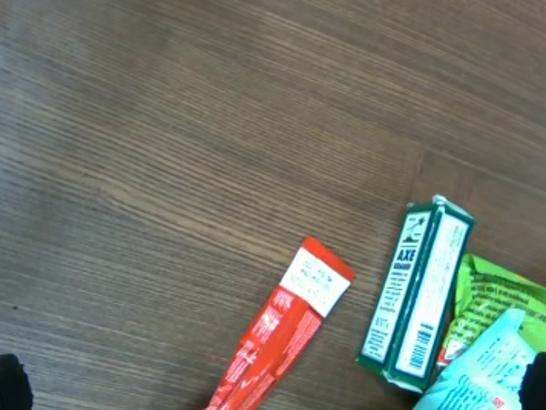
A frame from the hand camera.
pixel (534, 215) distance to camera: 318 mm
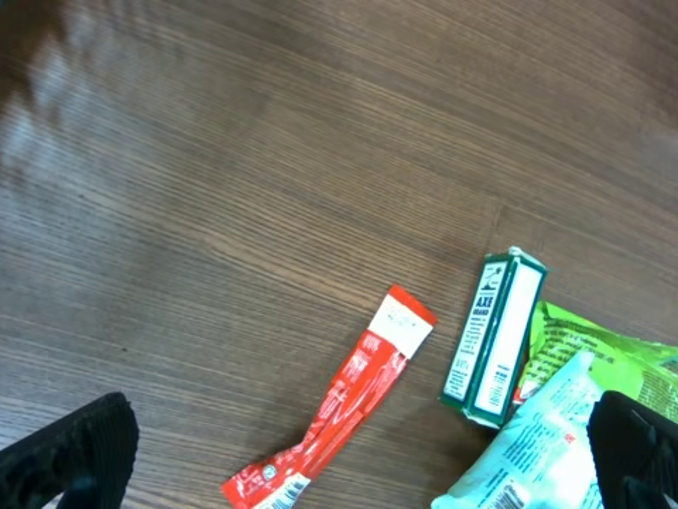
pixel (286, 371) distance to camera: 257 mm
